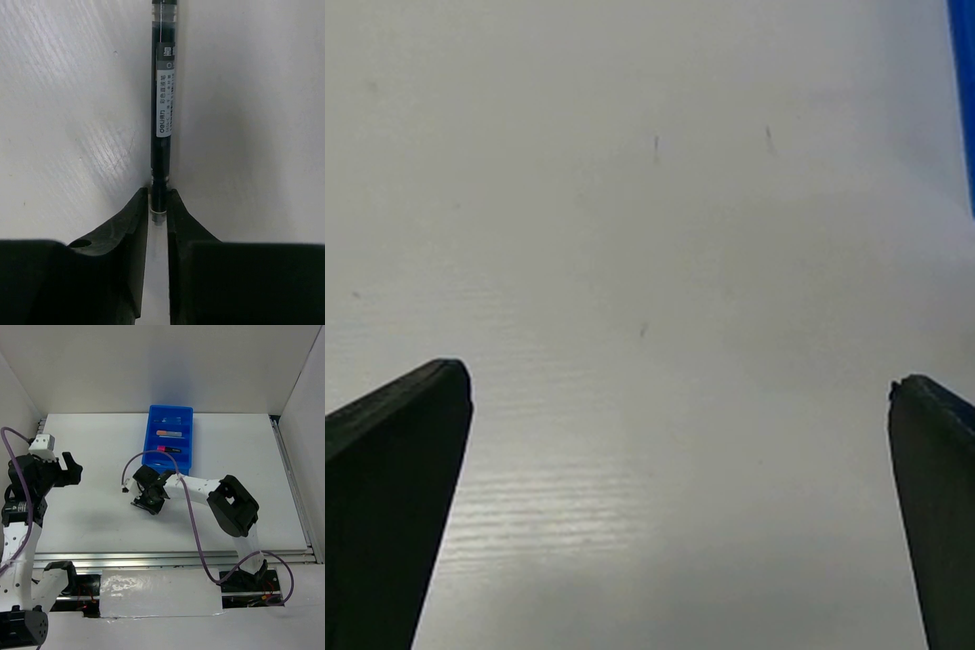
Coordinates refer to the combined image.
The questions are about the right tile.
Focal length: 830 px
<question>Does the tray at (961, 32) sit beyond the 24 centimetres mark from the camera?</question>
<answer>Yes</answer>
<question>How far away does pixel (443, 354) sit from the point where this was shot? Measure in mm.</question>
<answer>Around 408 millimetres</answer>
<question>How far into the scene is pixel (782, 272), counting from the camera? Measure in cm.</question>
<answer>Around 43.6 centimetres</answer>
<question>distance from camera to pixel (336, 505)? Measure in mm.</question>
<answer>Around 102 millimetres</answer>
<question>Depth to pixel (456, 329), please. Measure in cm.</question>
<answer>Around 41.2 centimetres</answer>
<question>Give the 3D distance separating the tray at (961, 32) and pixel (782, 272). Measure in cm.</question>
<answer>Around 19.5 centimetres</answer>
